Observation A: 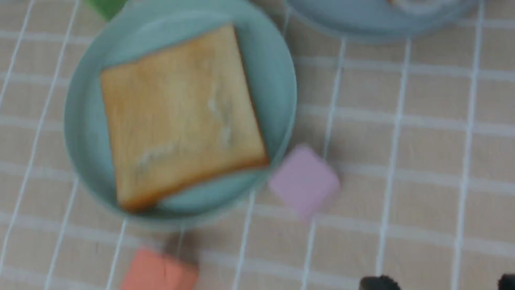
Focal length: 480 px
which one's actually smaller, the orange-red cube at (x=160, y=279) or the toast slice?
the orange-red cube
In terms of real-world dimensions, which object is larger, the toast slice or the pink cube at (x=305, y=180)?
the toast slice
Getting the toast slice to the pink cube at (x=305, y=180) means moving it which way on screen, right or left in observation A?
right
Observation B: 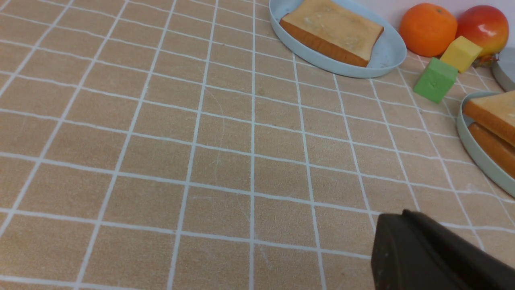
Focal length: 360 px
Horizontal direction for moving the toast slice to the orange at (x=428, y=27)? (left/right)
right
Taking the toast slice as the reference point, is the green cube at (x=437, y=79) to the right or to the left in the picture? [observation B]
right
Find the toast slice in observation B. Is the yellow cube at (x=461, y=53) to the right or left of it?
right
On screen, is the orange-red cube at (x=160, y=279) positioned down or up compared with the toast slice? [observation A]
down
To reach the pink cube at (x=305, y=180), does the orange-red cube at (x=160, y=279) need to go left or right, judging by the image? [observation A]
right
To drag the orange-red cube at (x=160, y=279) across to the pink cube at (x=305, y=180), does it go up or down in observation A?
up
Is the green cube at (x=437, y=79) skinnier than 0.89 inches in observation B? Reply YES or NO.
NO
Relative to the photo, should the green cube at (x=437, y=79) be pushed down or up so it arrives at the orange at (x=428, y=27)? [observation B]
up
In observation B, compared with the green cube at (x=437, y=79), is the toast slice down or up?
up
